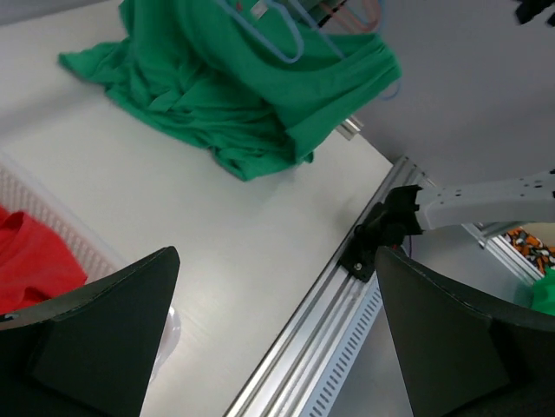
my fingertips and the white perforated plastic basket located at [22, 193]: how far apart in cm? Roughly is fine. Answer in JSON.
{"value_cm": 39}
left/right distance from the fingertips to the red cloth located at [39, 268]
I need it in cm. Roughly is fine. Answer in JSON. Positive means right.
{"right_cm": -24}
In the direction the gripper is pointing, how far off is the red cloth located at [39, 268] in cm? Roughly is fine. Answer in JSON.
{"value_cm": 9}
